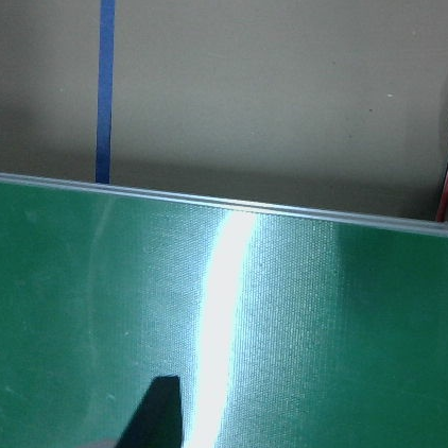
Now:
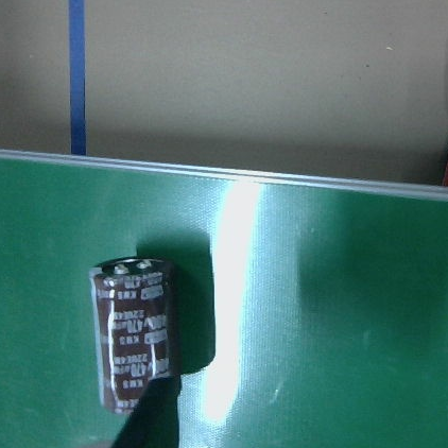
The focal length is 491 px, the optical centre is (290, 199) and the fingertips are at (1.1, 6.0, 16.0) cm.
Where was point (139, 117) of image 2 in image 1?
[159, 148]
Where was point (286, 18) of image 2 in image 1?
[297, 65]
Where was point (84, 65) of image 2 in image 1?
[111, 99]
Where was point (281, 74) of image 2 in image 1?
[292, 115]
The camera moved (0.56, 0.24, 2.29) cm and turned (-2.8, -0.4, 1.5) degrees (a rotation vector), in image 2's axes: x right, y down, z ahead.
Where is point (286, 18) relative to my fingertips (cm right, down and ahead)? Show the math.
Match in image 1: (297, 65)
Lens distortion: small
Without the rotation = (297, 65) rotated by (2.8, 0.4, -1.5) degrees = (297, 39)
Shift in y = 39 - 18 = 21 px
Pixels from centre = 39 - 199 = -160 px
Depth = (focal length * move down - pixels from centre * move ahead) / shift = (491 * 0.24 - (-160) * 2.29) / 21 = (117.84 - (-366.4)) / 21 = 484.24 / 21 = 23.1 cm
Right of the camera = (x - centre x) * depth / focal length = (286 - 290) * 23.1 / 491 = -0.2 cm
Down from the camera = (y - centre y) * depth / focal length = (18 - 199) * 23.1 / 491 = -8.5 cm
From the fingertips = (right, down, depth) - fingertips = (-0.2, -8.5, 23.1) - (1.1, 6.0, 16.0) = (-1.3, -14.5, 7.1) cm
Is that point where the fingertips would close? no
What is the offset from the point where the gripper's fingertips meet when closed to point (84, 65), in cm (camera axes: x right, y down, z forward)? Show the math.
Match in image 1: (111, 99)
Lens distortion: small
Without the rotation = (111, 99) rotated by (2.8, 0.4, -1.5) degrees = (110, 79)
Shift in x = 110 - 84 = 26 px
Pixels from centre = 110 - 290 = -180 px
Depth = (focal length * move right - pixels from centre * move ahead) / shift = (491 * 0.56 - (-180) * 2.29) / 26 = (274.96 - (-412.2)) / 26 = 687.16 / 26 = 26.4 cm
Right of the camera = (x - centre x) * depth / focal length = (84 - 290) * 26.4 / 491 = -11.1 cm
Down from the camera = (y - centre y) * depth / focal length = (65 - 199) * 26.4 / 491 = -7.2 cm
From the fingertips = (right, down, depth) - fingertips = (-11.1, -7.2, 26.4) - (1.1, 6.0, 16.0) = (-12.2, -13.2, 10.4) cm
Is that point where the fingertips would close? no
